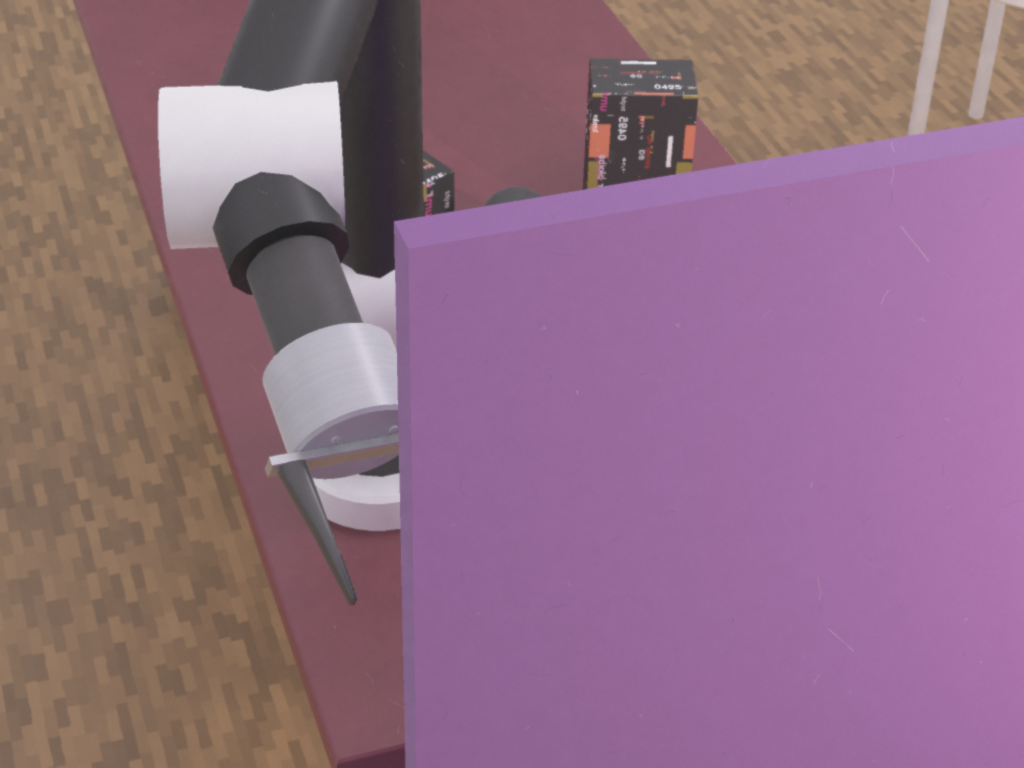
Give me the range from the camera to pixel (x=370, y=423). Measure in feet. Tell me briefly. Estimated at 3.3ft.
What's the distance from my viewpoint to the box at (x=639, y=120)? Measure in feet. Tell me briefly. 5.4ft.
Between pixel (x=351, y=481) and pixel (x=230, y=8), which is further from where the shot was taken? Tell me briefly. It's pixel (x=230, y=8).
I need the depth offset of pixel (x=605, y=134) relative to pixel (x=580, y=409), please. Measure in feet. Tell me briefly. Approximately 2.8ft.
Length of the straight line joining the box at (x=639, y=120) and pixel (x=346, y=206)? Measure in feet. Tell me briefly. Looks like 1.5ft.
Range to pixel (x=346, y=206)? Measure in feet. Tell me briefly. I'd say 4.2ft.
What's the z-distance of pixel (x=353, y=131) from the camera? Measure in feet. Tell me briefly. That's 4.0ft.
